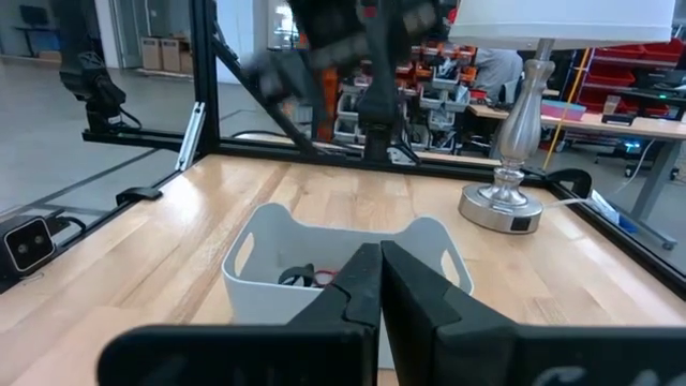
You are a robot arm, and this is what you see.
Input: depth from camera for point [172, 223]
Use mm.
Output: About 462mm from the camera.
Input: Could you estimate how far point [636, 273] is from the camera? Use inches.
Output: It's 18in away.
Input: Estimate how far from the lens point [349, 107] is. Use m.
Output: About 2.26m from the camera.
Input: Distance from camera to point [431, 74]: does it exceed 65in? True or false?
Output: true
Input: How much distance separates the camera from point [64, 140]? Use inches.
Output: 122in, roughly.
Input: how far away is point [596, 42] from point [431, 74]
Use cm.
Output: approx 182cm
